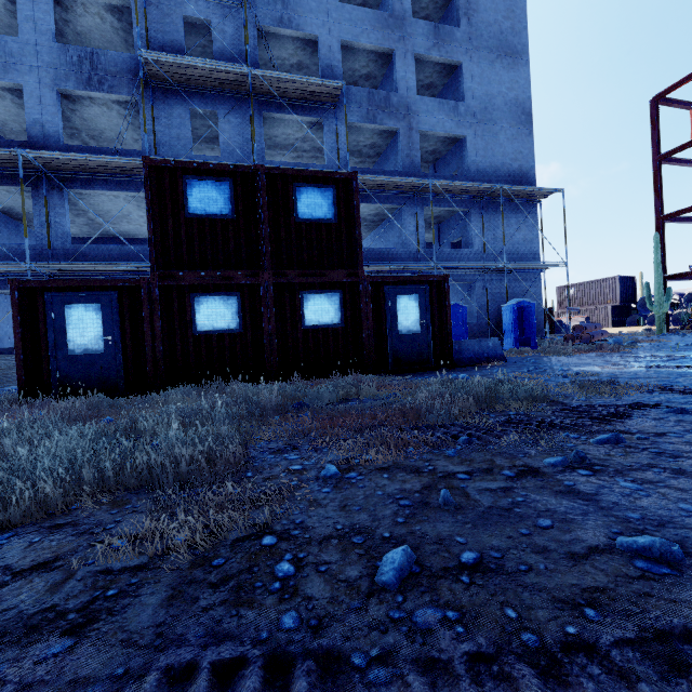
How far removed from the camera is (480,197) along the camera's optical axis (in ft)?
62.0

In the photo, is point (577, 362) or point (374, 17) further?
point (374, 17)

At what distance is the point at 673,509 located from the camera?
1.81 m

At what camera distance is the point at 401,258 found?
17.9 metres

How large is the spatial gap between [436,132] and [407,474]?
20.7 m

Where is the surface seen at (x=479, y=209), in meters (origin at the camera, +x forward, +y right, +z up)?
(19.19, 7.41, 7.59)

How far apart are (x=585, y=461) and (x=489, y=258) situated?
18893mm

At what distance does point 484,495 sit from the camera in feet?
6.86

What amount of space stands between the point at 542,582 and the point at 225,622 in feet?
3.97

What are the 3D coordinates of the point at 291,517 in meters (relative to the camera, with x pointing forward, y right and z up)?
(1.98, -0.31, -0.98)

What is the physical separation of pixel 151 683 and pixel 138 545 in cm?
95

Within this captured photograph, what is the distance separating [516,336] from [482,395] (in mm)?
12777

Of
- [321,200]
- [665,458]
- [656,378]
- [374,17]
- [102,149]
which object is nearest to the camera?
[665,458]

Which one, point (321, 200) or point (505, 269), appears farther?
point (505, 269)

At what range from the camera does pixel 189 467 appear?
2613mm

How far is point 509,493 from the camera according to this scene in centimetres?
210

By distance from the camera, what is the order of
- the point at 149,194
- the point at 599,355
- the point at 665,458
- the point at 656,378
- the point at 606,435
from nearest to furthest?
the point at 665,458 → the point at 606,435 → the point at 656,378 → the point at 149,194 → the point at 599,355

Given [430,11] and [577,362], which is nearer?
[577,362]

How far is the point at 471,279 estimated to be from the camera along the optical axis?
19.0 m

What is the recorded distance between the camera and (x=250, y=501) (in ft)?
7.29

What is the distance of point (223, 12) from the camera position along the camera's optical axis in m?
15.5

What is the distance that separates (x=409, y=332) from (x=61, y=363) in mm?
7880

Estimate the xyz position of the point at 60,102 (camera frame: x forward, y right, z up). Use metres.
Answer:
(14.02, -11.59, 9.88)
